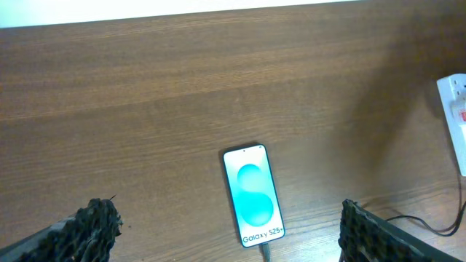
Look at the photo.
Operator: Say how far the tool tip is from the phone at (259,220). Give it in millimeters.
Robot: About 314 mm.
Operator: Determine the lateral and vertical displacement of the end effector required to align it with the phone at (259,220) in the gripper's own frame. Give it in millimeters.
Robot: Right 43 mm, down 228 mm.
